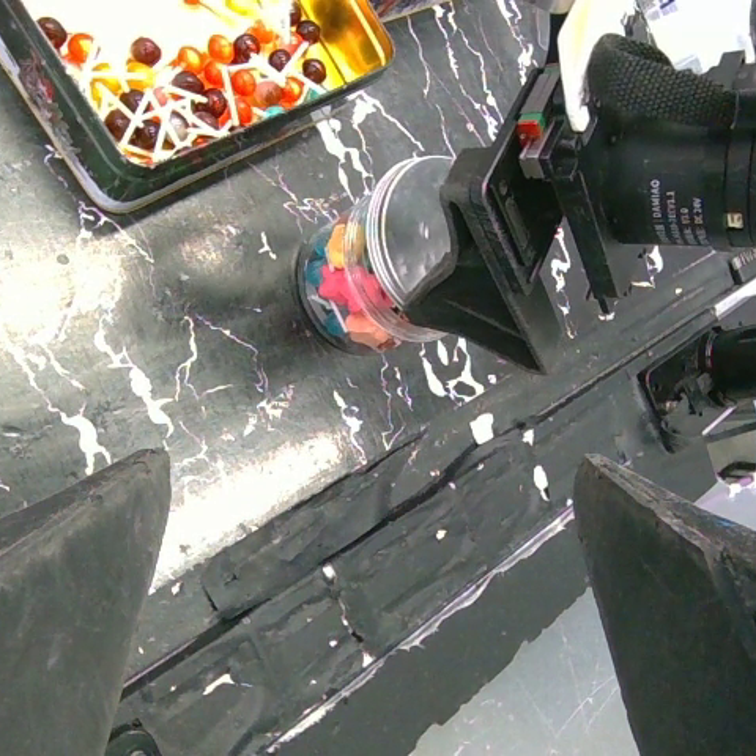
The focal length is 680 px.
In gripper-forward terms, how far away is the jar @ (370, 255) from the tips?
about 168 millimeters

